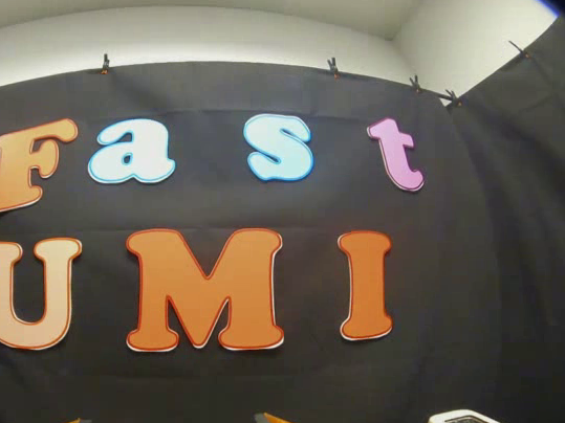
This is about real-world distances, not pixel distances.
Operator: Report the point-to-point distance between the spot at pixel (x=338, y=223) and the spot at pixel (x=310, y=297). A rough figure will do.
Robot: ~21 centimetres.
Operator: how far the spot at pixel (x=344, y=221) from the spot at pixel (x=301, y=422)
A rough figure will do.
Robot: ~52 centimetres.
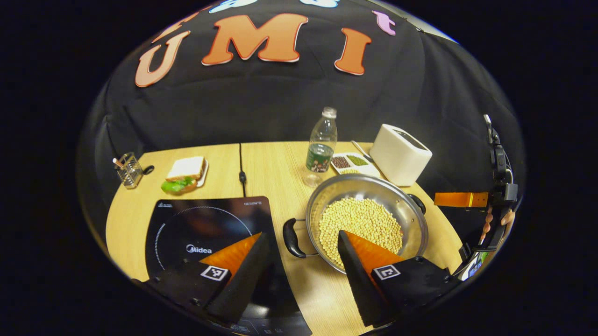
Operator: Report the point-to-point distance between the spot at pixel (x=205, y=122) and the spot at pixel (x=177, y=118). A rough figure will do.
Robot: ~13 centimetres.
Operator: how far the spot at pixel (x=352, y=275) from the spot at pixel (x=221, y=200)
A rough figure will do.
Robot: ~28 centimetres.
